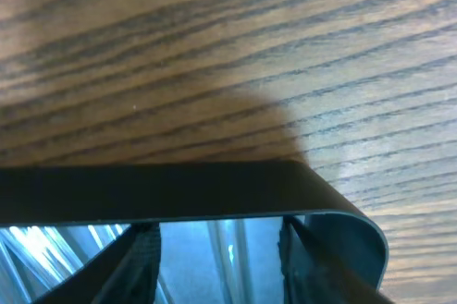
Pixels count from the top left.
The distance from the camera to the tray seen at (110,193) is 3.7in.
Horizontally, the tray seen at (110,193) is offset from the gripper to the left.
